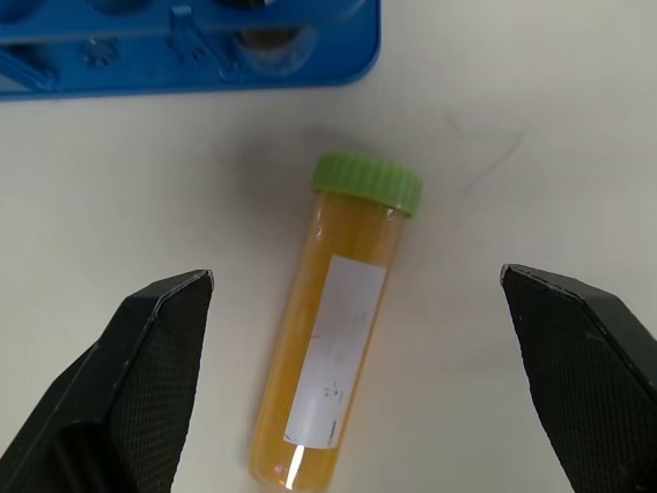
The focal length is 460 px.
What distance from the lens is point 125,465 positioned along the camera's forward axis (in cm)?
6.0

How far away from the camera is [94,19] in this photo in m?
0.131

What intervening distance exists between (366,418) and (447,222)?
7.5 cm

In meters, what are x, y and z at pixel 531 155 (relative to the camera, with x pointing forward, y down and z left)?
(0.159, -0.031, -0.070)

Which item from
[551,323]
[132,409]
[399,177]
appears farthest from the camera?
[399,177]

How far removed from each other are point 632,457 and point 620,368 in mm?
12

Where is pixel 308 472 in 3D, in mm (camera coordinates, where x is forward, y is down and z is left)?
(148, 74, 7)

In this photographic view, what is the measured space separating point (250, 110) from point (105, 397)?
0.137m

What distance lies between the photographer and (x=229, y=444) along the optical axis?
170 mm

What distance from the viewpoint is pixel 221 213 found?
17.3 centimetres

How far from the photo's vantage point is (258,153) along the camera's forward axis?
17.3 cm

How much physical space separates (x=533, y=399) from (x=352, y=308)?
66 mm

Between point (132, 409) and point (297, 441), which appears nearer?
point (132, 409)

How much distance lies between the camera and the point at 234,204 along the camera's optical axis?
172 millimetres

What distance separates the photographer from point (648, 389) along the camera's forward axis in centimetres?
6.2

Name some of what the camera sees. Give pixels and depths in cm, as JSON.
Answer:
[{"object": "yellow tube", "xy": [337, 329], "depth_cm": 14.7}]

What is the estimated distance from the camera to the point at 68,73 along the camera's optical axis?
172mm

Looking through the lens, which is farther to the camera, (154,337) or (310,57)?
(310,57)
